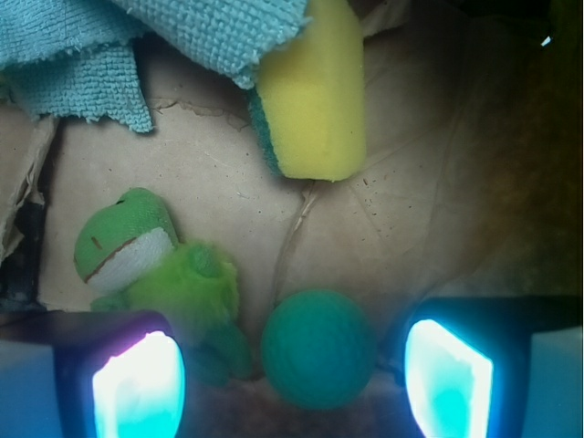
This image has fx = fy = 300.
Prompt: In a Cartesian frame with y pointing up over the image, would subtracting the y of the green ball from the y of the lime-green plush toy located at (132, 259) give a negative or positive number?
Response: Positive.

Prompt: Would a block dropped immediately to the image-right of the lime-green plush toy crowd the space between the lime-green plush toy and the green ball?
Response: Yes.

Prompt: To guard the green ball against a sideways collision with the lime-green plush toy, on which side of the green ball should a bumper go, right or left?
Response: Left.

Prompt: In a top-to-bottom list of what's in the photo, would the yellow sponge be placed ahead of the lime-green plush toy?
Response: Yes.

